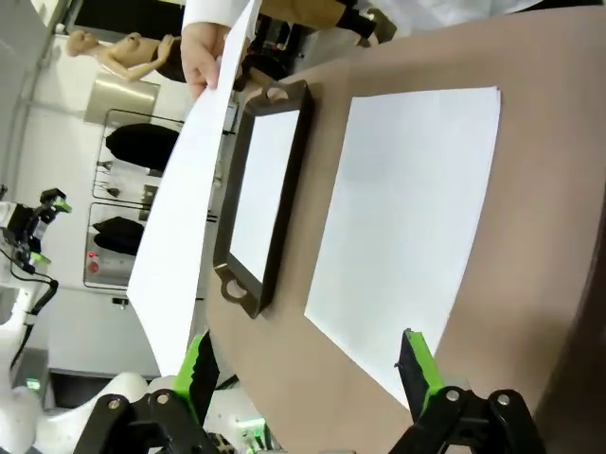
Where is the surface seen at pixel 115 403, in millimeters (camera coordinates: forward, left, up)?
(83, 57, -49)

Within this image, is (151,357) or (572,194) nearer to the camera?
(572,194)

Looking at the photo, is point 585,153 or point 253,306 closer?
point 585,153

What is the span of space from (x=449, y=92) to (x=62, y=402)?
5627 mm

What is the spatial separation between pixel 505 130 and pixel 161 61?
1.92m

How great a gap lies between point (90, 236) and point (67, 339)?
1490 millimetres

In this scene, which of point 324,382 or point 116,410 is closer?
point 116,410

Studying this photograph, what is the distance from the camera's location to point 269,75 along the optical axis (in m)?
2.52

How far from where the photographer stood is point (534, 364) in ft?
0.63

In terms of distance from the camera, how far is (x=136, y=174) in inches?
147.24

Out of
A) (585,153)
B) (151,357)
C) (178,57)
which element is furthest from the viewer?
(151,357)

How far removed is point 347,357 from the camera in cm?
37.2

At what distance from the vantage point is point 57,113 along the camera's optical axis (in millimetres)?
3103

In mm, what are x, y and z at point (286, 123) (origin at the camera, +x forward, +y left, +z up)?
(569, 32, 199)

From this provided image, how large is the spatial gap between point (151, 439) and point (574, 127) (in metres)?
0.30

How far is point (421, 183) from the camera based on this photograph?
31.0 centimetres

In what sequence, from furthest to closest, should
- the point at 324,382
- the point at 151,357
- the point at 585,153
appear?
1. the point at 151,357
2. the point at 324,382
3. the point at 585,153

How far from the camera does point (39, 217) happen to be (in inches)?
18.05

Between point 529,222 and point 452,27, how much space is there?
0.712 feet

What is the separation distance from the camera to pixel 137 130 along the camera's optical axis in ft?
11.00

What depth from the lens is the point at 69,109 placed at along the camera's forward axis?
3169 mm

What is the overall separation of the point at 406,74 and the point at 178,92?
4.04 m

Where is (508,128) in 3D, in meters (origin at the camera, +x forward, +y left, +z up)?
(0.232, -0.165, 0.089)
